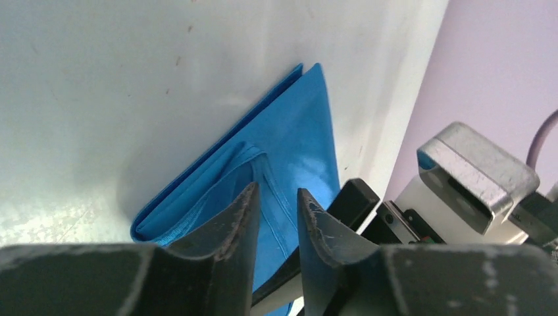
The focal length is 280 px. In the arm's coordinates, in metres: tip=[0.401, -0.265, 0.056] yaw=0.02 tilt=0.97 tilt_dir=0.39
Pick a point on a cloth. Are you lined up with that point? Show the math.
Cloth: at (276, 151)
Where the gripper would land if lowered straight down: (221, 166)
Error right in the image ≈ 0.052 m
Error up in the image ≈ -0.014 m (measured in the arm's xy plane; from this camera angle, the point appears above the landing spot)
Image right, in the arm's axes = (cos(yaw), sin(yaw)) = (cos(0.02), sin(0.02)) = (1.000, 0.020)
Image up, in the arm's axes = (-sin(yaw), cos(yaw)) = (-0.020, 1.000)
Move = error right × image right + error up × image up = 0.052 × (1.000, 0.020) + (-0.014) × (-0.020, 1.000) = (0.052, -0.013) m
Target = tip + move = (0.401, -0.265) + (0.052, -0.013) = (0.453, -0.278) m
Length of the move = √(0.052² + (-0.013)²) = 0.054 m
Lined up (within 0.02 m)? 0.054 ≥ 0.02, so no
